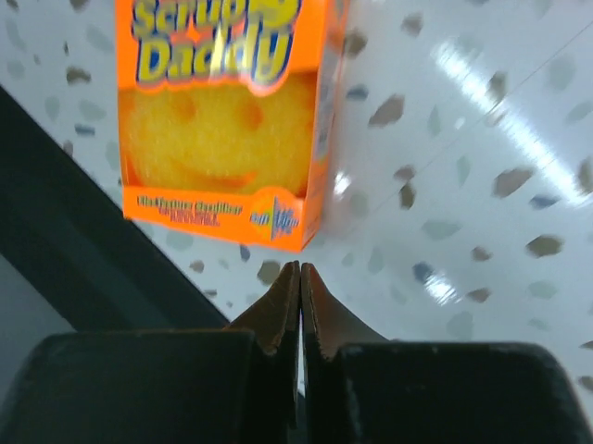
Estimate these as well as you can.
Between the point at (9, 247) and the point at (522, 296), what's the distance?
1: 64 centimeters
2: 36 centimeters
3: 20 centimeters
2
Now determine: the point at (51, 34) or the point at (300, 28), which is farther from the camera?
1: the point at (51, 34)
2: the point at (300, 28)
1
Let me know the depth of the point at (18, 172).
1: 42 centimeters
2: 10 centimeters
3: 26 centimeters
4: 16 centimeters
3
